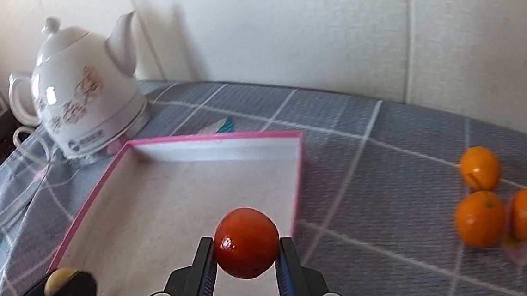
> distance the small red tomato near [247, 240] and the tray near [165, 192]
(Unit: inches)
7
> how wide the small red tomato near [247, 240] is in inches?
1
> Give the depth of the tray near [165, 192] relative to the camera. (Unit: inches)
10
